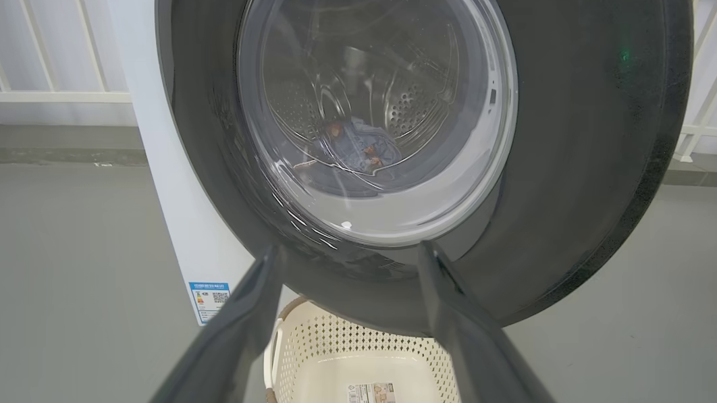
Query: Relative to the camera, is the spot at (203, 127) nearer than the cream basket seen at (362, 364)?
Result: Yep
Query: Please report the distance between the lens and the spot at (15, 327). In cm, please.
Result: 57.9 cm
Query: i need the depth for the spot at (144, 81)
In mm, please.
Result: 366 mm
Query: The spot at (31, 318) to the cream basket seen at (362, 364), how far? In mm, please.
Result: 626 mm
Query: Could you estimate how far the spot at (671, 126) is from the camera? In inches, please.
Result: 7.1 in
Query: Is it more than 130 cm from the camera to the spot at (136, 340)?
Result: Nope
